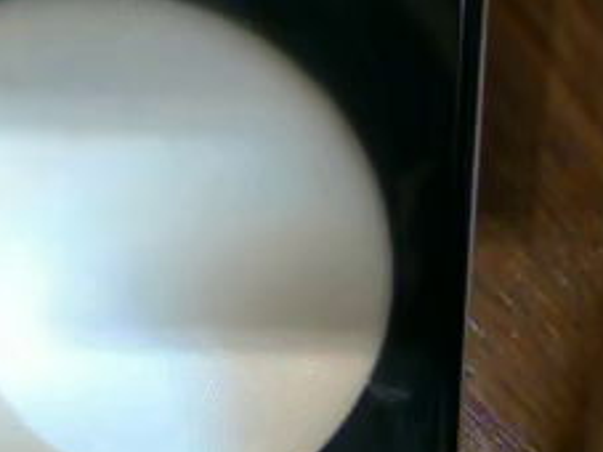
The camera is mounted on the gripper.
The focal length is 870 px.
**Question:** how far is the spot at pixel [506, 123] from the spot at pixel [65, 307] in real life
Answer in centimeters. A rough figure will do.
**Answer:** 5 cm.

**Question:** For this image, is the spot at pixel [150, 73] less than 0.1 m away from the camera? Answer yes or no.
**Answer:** Yes.

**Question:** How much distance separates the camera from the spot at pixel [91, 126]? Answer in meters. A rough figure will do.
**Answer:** 0.08 m.

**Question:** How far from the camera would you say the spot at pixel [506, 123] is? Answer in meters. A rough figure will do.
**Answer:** 0.09 m.

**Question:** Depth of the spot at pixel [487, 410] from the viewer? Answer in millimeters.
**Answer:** 104 mm.

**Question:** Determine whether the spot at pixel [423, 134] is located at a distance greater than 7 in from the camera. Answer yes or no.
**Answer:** No.

